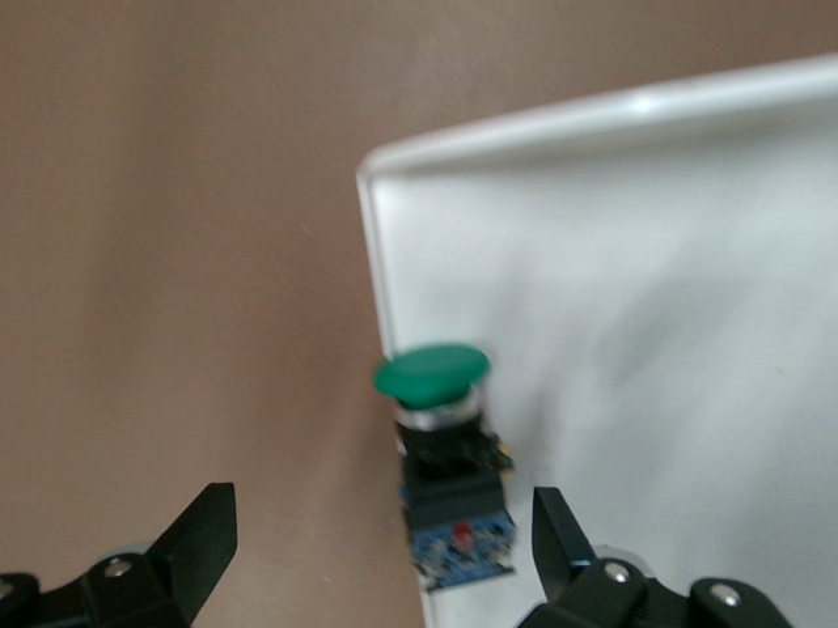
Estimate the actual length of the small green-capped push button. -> about 4.6 cm
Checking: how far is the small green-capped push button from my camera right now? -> about 19.8 cm
